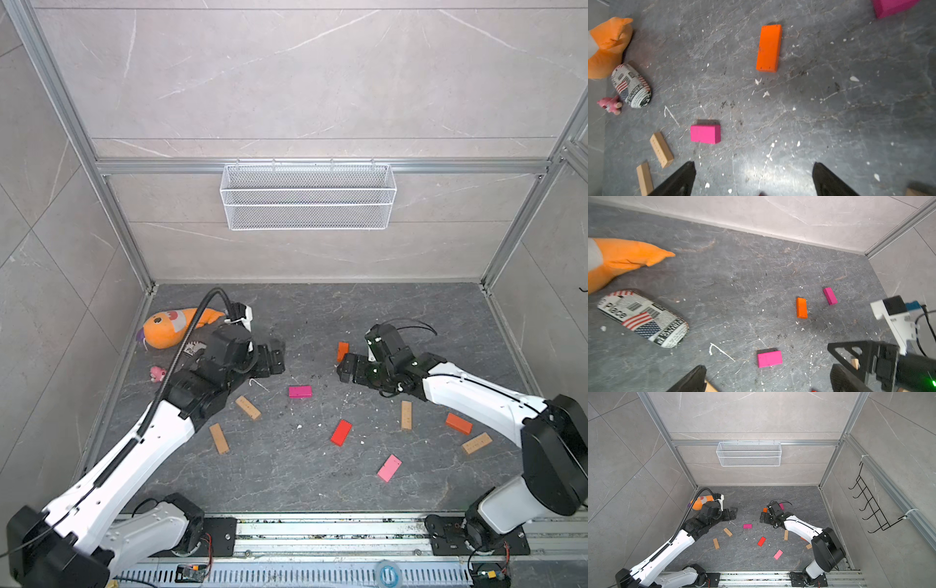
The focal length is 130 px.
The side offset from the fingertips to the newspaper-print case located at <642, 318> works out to 247mm to the left.
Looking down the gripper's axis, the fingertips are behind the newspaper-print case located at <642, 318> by 149mm.
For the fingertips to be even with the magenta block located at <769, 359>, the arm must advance 157mm.
